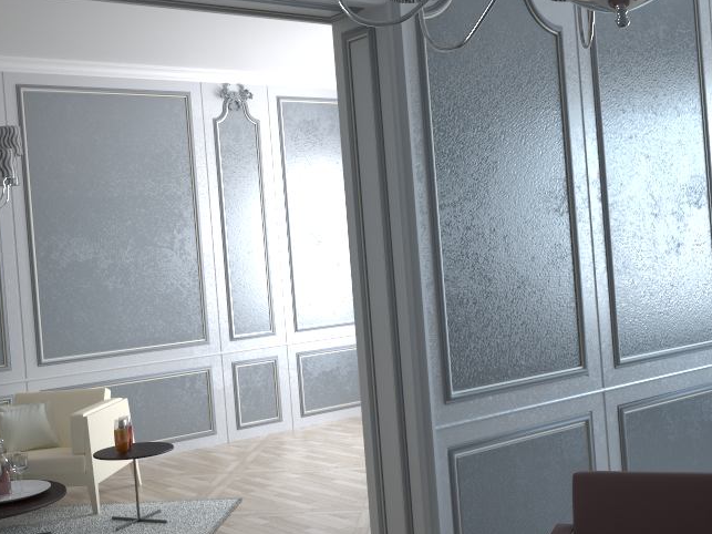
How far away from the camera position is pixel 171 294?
6963mm

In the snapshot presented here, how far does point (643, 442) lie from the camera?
433 cm

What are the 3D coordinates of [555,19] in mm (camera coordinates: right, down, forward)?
(819, -1018, 4065)

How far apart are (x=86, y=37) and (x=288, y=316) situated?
270 cm

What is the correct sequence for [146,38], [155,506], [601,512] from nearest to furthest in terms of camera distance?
[601,512], [155,506], [146,38]

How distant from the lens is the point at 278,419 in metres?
7.48

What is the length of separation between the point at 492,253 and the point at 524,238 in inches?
7.6

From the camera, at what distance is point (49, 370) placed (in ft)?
20.9

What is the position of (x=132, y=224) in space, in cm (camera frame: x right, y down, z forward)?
(-156, -30, 679)

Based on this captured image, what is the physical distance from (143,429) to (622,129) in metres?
4.01

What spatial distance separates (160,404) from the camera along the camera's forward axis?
6874 millimetres

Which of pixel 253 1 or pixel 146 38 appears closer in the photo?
pixel 253 1

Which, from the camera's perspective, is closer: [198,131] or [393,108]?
[393,108]

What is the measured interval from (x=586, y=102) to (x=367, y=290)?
4.30 ft

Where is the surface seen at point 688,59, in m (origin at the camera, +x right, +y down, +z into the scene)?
(1.56, -0.97, 4.66)

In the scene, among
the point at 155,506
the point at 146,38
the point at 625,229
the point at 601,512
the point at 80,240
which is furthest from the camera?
the point at 80,240

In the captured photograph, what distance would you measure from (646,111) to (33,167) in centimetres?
392

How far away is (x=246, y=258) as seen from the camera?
24.2 ft

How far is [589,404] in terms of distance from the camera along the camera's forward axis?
13.5 ft

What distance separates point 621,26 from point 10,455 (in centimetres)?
421

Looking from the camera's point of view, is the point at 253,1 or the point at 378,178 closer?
the point at 253,1

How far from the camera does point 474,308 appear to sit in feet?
12.2

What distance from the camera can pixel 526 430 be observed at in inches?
152
